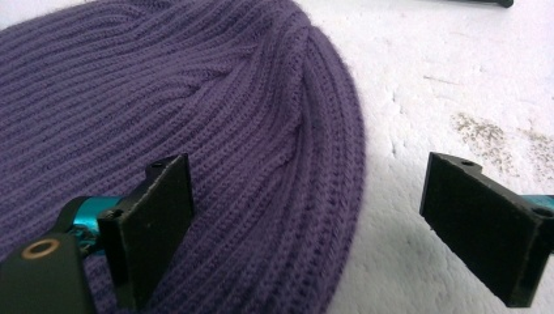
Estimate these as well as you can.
Question: Where in the image do you see the beanie, and how far from the camera (in cm)?
Answer: 195,110, 11.8 cm

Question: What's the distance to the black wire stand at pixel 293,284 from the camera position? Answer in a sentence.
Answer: I don't see any black wire stand in this image.

